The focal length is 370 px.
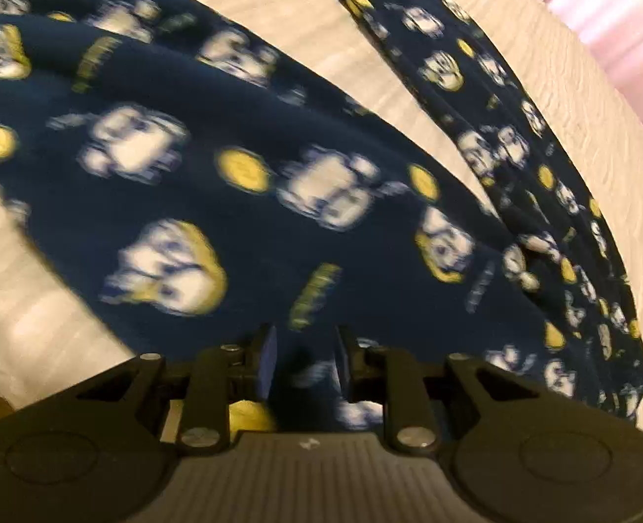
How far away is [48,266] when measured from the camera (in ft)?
0.504

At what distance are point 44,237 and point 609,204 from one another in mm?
669

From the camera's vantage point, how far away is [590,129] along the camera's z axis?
522mm

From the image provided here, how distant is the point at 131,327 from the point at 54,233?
0.211ft

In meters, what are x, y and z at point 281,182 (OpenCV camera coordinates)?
(-0.022, -0.044, 0.206)

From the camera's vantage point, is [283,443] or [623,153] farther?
[623,153]

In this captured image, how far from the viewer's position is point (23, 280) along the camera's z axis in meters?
0.146

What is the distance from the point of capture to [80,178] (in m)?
0.164

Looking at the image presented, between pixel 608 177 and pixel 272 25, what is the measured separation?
0.575 m

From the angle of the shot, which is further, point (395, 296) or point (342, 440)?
point (395, 296)

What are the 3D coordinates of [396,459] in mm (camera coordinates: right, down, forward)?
(13, 35, 58)

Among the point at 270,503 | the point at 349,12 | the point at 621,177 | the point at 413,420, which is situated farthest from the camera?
the point at 621,177

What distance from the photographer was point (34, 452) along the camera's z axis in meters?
0.047

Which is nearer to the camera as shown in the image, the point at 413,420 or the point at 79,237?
the point at 413,420

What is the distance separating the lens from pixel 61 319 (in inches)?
5.93

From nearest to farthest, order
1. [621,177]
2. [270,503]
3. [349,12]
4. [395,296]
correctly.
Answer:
1. [270,503]
2. [395,296]
3. [349,12]
4. [621,177]

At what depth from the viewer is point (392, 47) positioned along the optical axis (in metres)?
0.329

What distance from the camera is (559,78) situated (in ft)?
1.777

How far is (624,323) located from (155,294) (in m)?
0.530

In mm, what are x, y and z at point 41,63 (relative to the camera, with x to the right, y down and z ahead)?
(-176, -124, 160)

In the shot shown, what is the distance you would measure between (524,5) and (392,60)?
708 mm

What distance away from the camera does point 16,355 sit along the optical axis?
135 millimetres

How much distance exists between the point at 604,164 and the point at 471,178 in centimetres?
41.4
